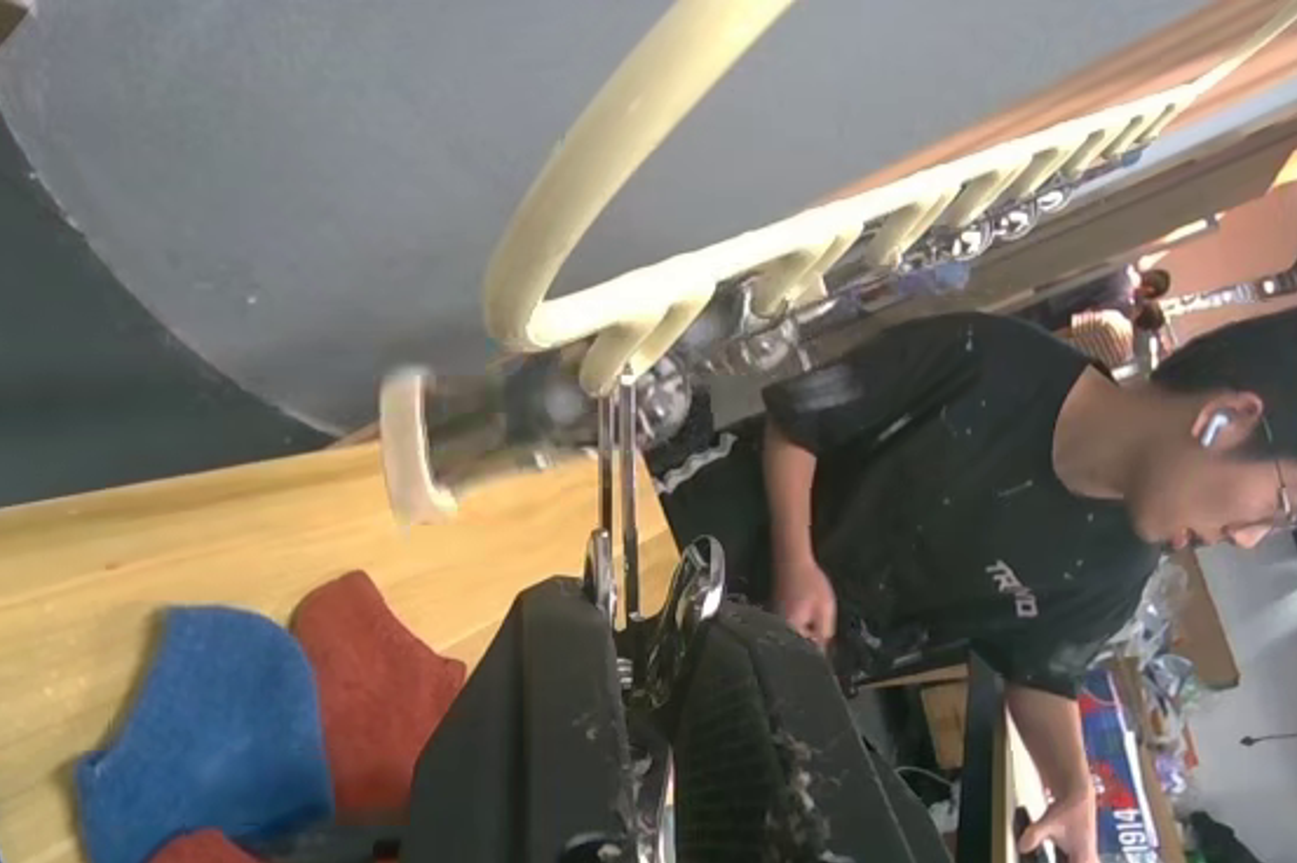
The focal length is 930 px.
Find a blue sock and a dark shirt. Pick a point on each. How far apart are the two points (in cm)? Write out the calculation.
Blue sock: pixel (219, 749), depth: about 29.4 cm
Dark shirt: pixel (948, 538), depth: about 98.1 cm
Gap in the image plane: about 52.7 cm
Depth gap = 98.1 - 29.4 = 68.7 cm
Straight-line distance = sqrt(gap in the image plane^2 + depth gap^2) = sqrt(52.7^2 + 68.7^2) = 86.6 cm
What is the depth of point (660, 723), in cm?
9.4
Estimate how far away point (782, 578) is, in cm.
101.4
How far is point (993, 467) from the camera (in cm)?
94.9
